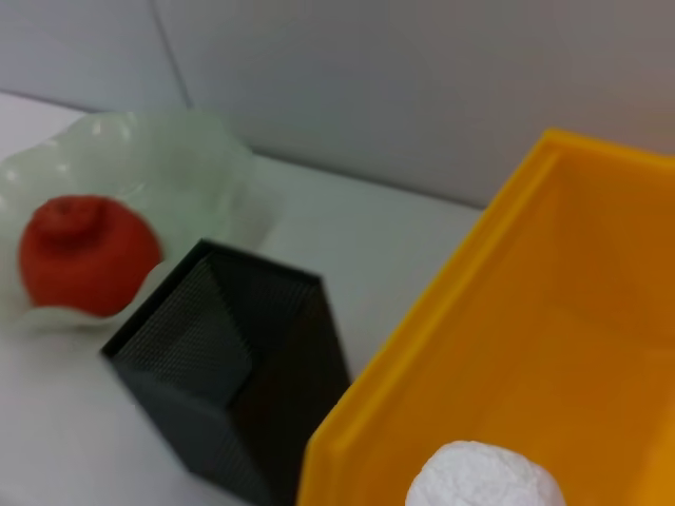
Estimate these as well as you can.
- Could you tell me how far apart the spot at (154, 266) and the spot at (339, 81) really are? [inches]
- approx 7.1 inches
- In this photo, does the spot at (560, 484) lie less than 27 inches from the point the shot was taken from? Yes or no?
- yes
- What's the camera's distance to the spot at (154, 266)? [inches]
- Looks like 17.3 inches.
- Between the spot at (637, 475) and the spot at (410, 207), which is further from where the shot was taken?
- The spot at (410, 207) sits farther back.
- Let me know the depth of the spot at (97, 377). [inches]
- Roughly 16.0 inches from the viewpoint.
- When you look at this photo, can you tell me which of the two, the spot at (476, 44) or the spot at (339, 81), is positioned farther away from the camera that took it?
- The spot at (339, 81) is farther.
